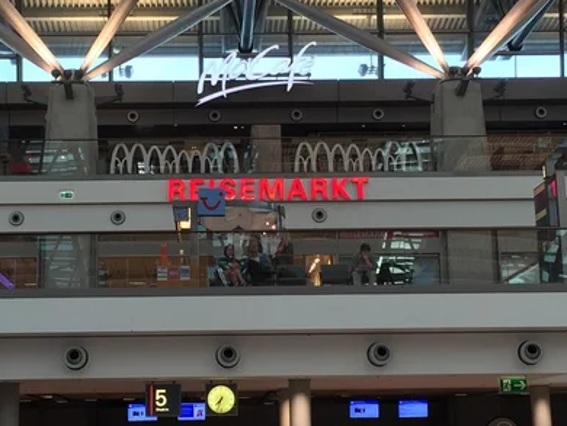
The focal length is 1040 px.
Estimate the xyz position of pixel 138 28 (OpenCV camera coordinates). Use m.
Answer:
(-3.73, -4.76, 26.78)

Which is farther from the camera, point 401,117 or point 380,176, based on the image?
point 401,117

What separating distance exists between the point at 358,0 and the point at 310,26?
1524mm

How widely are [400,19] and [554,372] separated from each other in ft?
47.7

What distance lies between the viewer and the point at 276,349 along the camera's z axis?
1409 cm

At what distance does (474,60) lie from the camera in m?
22.8

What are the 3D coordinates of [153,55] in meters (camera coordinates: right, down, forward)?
(-3.27, -3.94, 26.09)

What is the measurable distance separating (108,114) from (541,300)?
48.4 ft

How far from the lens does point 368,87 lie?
84.3ft

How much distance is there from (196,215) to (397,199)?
7.02 meters

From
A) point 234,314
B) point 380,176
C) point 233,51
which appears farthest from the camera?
point 233,51

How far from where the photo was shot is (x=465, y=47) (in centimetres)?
2688

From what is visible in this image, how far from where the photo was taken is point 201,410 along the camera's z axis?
16921 millimetres

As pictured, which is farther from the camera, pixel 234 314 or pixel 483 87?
pixel 483 87

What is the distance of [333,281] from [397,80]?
1282 cm

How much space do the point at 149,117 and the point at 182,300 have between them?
1318 centimetres

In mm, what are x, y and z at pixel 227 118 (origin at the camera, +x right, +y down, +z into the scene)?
(-1414, -2386, 26306)

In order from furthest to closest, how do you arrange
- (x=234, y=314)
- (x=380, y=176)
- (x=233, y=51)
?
(x=233, y=51) → (x=380, y=176) → (x=234, y=314)

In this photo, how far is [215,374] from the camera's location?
13890mm

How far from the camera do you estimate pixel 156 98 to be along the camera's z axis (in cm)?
2553

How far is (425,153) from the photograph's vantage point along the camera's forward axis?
72.6 feet

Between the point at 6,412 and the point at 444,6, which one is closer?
the point at 6,412

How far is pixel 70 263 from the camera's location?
45.1 feet
